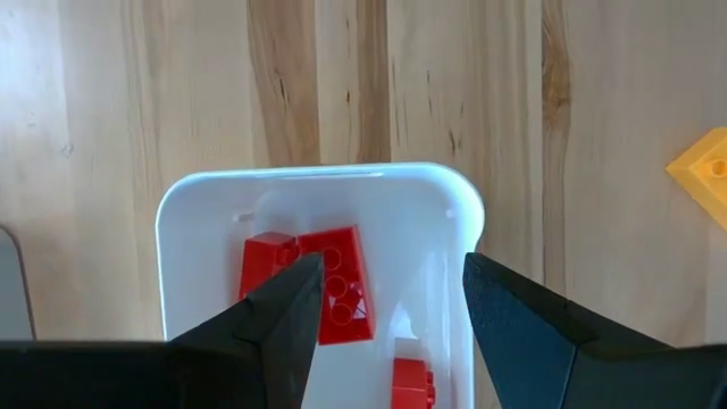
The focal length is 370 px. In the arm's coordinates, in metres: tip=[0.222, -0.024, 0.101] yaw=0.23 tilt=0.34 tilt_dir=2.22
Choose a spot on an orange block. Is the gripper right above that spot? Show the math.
Orange block: at (698, 169)
Going straight down, the gripper lands at: (411, 231)
Offset right in the picture ≈ 0.150 m
Offset up in the picture ≈ 0.036 m
Picture right, in the arm's axes = (cos(yaw), sin(yaw)) = (cos(0.23), sin(0.23)) = (0.974, 0.228)
Picture up, in the arm's axes = (-sin(yaw), cos(yaw)) = (-0.228, 0.974)
Move = offset right × picture right + offset up × picture up = 0.150 × (0.974, 0.228) + 0.036 × (-0.228, 0.974) = (0.138, 0.069) m
New position = tip + move = (0.222, -0.024) + (0.138, 0.069) = (0.360, 0.045) m
Distance to move = √(0.138² + 0.069²) = 0.154 m
Lined up (within 0.02 m)? 0.154 ≥ 0.02, so no
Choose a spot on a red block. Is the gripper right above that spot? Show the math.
Red block: at (347, 316)
Going straight down, the gripper lands at: (411, 231)
Offset right in the picture ≈ -0.036 m
Offset up in the picture ≈ -0.047 m
Picture right, in the arm's axes = (cos(yaw), sin(yaw)) = (cos(0.23), sin(0.23)) = (0.974, 0.228)
Picture up, in the arm's axes = (-sin(yaw), cos(yaw)) = (-0.228, 0.974)
Move = offset right × picture right + offset up × picture up = -0.036 × (0.974, 0.228) + (-0.047) × (-0.228, 0.974) = (-0.024, -0.054) m
New position = tip + move = (0.222, -0.024) + (-0.024, -0.054) = (0.198, -0.078) m
Distance to move = √((-0.024)² + (-0.054)²) = 0.059 m
Lined up (within 0.02 m)? 0.059 ≥ 0.02, so no
